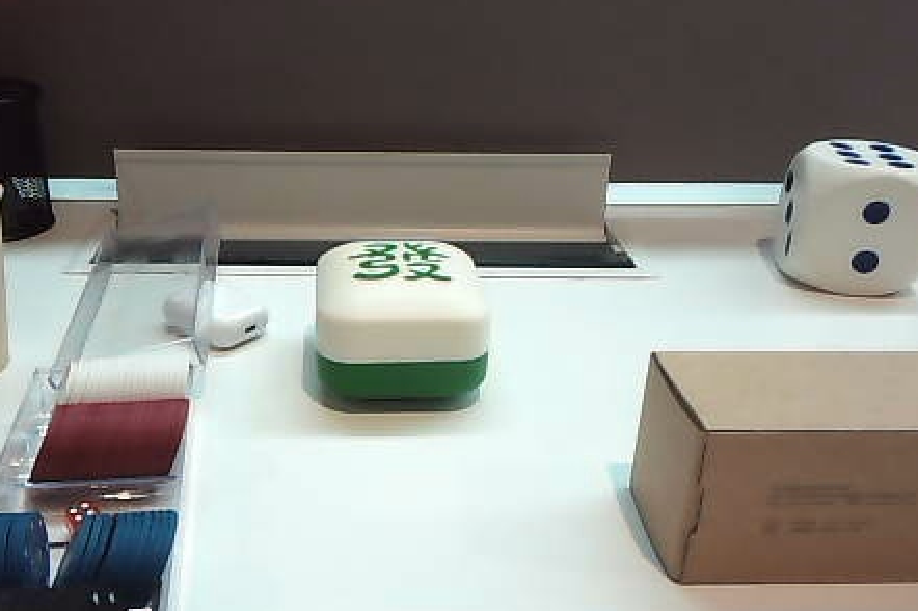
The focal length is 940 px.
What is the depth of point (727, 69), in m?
0.70
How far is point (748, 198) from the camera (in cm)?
76.0
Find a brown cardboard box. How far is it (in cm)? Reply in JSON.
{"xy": [781, 464], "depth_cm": 33.6}
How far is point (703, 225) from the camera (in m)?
0.72
